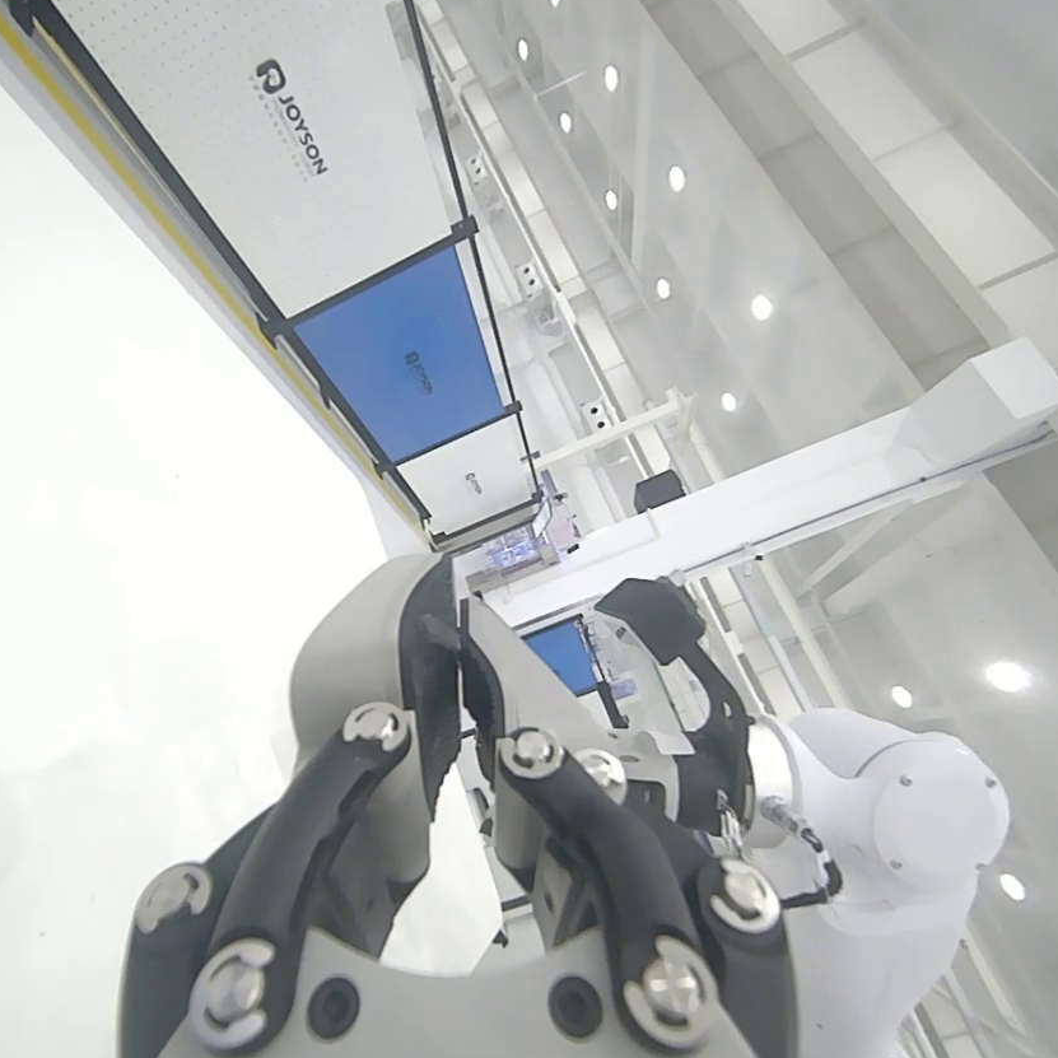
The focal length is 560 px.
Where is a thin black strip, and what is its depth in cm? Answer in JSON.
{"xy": [461, 232], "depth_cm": 186.5}
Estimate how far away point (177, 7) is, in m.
1.293
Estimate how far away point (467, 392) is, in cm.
252.5
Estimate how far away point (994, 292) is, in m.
2.623
